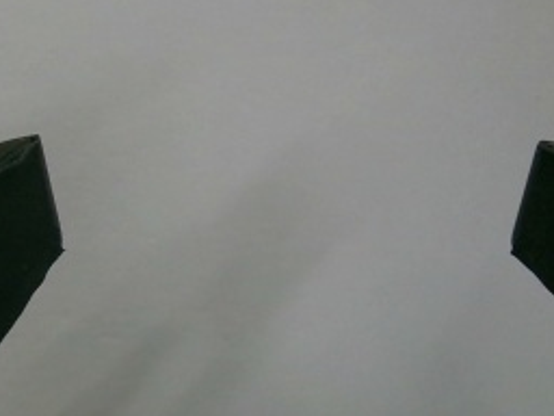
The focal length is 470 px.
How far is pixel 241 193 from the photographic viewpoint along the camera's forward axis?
0.189 metres

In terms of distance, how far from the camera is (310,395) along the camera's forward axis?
0.530ft

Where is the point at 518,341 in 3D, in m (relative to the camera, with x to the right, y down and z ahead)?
(0.093, 0.052, 0.186)

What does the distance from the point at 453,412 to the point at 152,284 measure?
0.379 ft

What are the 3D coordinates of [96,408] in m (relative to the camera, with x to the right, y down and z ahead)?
(-0.057, 0.063, 0.146)

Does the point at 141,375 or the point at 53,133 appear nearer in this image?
the point at 141,375

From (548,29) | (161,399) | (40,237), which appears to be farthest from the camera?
(548,29)

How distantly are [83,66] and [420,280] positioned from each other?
16.9 cm

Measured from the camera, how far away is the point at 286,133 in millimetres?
207

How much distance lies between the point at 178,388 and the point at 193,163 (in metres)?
0.086

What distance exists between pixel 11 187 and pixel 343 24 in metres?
0.209

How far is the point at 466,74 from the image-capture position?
0.810 ft

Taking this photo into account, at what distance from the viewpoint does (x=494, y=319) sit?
0.188 m

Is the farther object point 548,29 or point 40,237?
point 548,29

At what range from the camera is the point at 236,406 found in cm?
15.5

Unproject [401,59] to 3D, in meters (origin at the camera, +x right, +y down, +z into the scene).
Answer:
(0.064, -0.076, 0.243)

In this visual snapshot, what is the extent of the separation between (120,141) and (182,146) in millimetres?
25

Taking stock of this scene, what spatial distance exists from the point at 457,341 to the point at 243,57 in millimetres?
154

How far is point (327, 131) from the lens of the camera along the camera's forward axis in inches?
8.35

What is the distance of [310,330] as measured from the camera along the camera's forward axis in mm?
171

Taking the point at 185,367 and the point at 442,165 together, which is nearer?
the point at 185,367

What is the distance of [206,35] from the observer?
0.732 feet

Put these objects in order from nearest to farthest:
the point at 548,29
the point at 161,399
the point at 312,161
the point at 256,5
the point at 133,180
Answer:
the point at 161,399 → the point at 133,180 → the point at 312,161 → the point at 256,5 → the point at 548,29
